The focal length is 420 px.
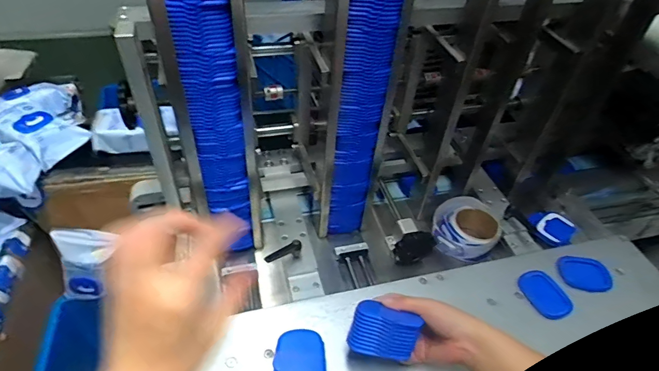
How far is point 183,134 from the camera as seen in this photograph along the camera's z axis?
54.2cm

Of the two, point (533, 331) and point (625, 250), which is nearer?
point (533, 331)

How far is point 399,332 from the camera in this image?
1.638 ft

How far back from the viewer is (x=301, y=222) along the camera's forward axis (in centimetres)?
73.4

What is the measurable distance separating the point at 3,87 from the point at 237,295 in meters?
1.448

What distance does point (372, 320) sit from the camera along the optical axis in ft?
1.655

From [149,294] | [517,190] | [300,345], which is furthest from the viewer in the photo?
[517,190]

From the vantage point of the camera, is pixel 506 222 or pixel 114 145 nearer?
pixel 506 222

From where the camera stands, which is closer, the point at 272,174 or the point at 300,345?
the point at 300,345

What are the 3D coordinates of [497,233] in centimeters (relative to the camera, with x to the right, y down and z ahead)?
(30.3, 8.8, 75.1)

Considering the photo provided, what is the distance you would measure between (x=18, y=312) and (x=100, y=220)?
10.83 inches

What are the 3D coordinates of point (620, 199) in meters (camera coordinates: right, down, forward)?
(0.655, 0.031, 0.934)

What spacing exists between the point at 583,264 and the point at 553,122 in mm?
407

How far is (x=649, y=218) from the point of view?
1.001m

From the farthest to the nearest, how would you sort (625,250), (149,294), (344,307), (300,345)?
(625,250), (344,307), (300,345), (149,294)

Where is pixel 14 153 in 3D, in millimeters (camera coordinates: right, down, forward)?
(-692, -70, 911)

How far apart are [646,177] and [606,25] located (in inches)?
15.36

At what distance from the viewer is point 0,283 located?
0.888 meters

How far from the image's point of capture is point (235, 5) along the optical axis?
450 mm

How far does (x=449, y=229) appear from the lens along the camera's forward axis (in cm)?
74.1

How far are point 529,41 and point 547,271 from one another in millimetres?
379

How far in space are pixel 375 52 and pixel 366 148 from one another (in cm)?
15.9

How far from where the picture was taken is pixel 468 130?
2.968 feet
